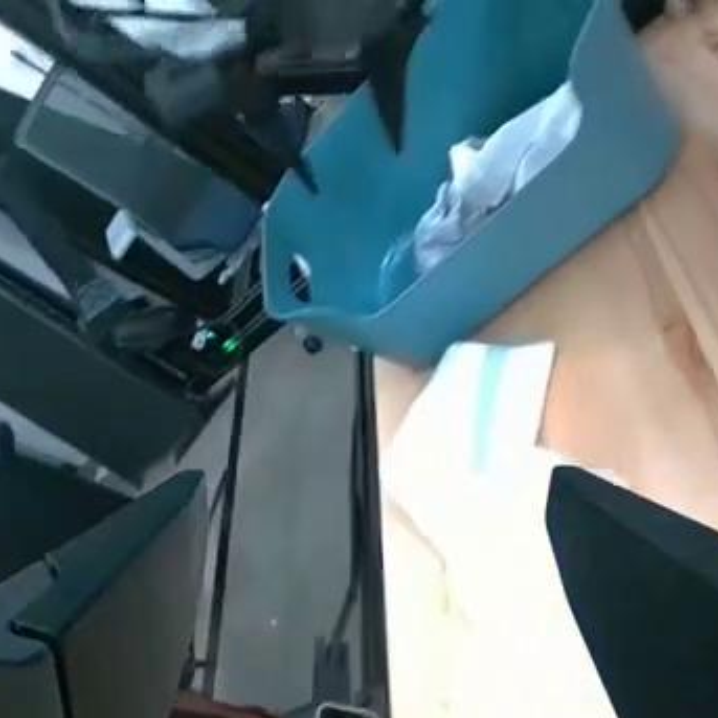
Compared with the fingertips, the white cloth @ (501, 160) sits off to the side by 111 mm to the right.
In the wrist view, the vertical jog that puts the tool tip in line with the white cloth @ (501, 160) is 33 mm up.
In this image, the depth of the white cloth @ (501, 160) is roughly 463 mm.
